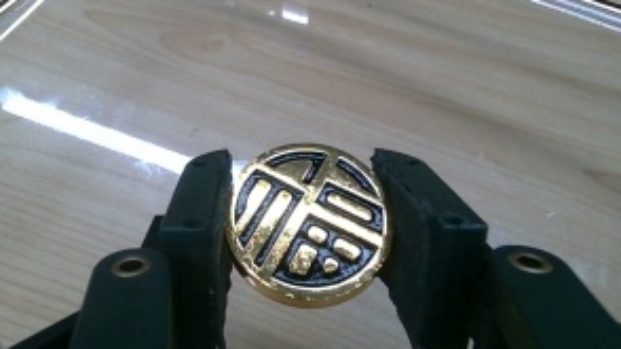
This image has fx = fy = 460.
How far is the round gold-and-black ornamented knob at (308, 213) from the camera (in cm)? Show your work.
Physical size ≈ 3.2 cm
Edges: (308, 144), (308, 305)
Size in the image = 305 - 144 = 161 px
Distance = focal length · physical size / size in the image = 460 · 3.2 / 161 = 9.1 cm
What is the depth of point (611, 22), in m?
0.22
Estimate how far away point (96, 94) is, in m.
0.19
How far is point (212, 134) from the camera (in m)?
0.18
